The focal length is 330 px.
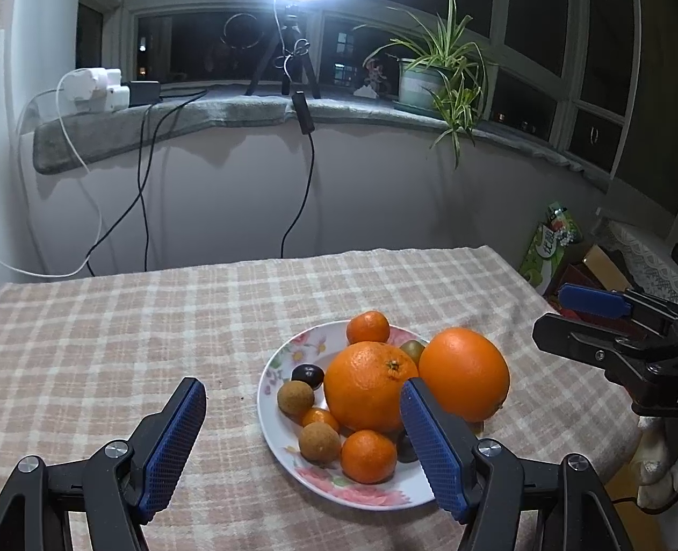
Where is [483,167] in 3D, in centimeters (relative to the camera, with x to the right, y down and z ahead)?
(32.2, -24.0, 65.7)

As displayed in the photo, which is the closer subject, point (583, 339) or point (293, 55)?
point (583, 339)

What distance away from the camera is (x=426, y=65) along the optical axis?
1.763ft

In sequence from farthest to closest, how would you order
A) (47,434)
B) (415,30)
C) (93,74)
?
(415,30), (93,74), (47,434)

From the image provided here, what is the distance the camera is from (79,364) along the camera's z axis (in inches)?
9.30

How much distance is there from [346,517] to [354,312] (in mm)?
226

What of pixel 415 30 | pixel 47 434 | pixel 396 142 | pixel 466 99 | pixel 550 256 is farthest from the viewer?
pixel 415 30

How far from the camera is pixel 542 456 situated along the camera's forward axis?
0.231 m

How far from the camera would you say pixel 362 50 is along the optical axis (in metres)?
1.086

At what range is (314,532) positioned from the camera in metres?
0.169

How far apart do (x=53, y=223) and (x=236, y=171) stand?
1.122 ft

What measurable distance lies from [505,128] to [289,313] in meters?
1.719

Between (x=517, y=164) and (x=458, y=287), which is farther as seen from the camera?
(x=517, y=164)

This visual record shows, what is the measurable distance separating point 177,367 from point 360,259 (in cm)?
28.6

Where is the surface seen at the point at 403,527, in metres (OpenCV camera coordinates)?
(0.051, 0.173, 0.179)

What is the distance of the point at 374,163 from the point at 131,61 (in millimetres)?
992

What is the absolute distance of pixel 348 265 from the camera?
1.469ft

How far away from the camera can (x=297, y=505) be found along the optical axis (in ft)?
0.606

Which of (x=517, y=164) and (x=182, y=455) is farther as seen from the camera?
(x=517, y=164)

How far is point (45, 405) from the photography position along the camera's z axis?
18.9 centimetres

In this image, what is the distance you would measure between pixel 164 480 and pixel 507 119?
193.0 centimetres

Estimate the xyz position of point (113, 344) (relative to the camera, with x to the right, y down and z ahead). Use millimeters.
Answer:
(-222, 67, 267)

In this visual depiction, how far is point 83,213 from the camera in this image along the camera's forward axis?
1.399 ft
